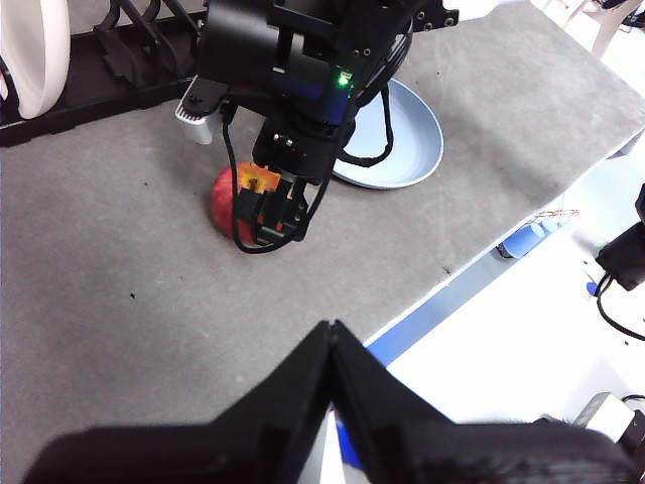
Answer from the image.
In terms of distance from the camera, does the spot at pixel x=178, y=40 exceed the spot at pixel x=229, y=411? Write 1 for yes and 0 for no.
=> 1
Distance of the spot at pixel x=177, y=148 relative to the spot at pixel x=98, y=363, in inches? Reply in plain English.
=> The straight-line distance between the spot at pixel x=98, y=363 and the spot at pixel x=177, y=148 is 9.1 inches.
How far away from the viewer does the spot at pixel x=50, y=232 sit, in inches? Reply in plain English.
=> From the lens, the spot at pixel x=50, y=232 is about 15.9 inches away.
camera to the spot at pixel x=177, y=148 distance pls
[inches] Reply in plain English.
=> The camera sees the spot at pixel x=177, y=148 at a depth of 19.1 inches.
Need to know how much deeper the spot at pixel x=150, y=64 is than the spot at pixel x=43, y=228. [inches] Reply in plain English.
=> The camera's distance to the spot at pixel x=150, y=64 is greater than its distance to the spot at pixel x=43, y=228 by 4.0 inches.
